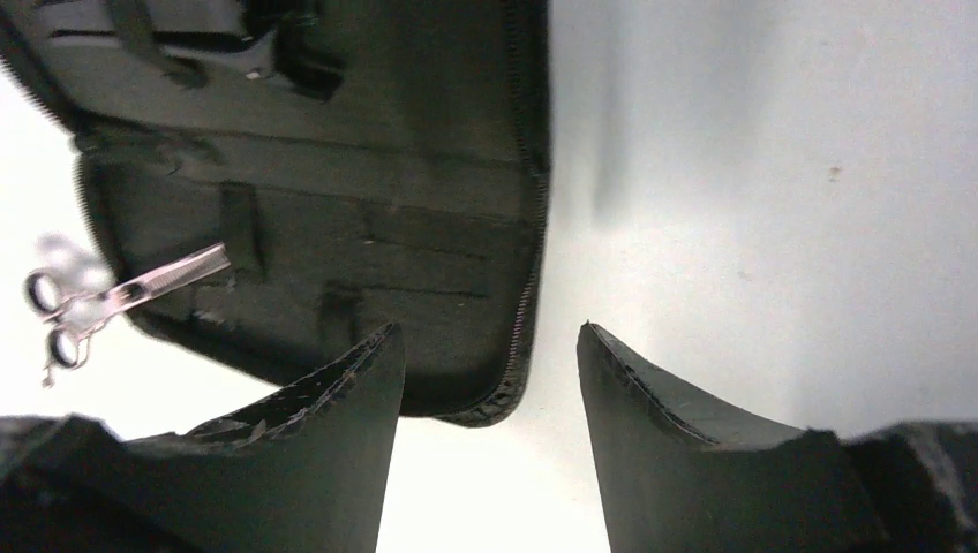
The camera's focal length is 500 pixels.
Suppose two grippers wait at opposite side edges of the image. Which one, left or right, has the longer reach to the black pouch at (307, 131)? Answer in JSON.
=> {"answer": "right"}
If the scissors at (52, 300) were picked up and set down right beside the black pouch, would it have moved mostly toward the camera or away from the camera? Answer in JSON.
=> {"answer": "toward the camera"}
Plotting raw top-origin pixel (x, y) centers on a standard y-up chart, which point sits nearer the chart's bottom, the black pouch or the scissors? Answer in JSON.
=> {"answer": "the black pouch"}
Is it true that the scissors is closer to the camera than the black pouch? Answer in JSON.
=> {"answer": "no"}
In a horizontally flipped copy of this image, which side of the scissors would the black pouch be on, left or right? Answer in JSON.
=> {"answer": "left"}
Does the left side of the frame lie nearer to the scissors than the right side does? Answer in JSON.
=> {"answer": "yes"}
